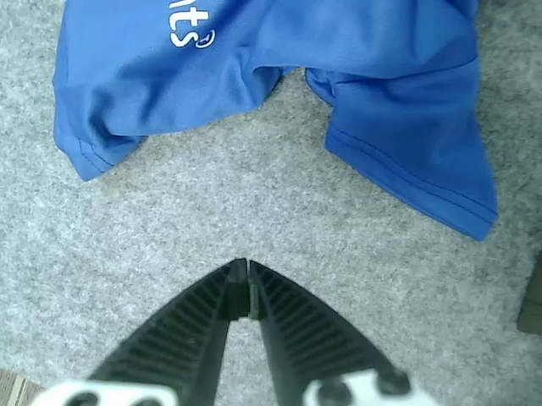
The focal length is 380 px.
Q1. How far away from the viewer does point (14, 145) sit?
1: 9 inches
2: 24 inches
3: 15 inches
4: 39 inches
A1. 1

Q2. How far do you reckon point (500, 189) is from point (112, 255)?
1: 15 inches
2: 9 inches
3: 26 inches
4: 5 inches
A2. 2

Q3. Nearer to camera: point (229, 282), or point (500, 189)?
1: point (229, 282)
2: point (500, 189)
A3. 1

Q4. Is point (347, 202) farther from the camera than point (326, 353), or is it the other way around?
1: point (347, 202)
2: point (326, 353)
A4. 1

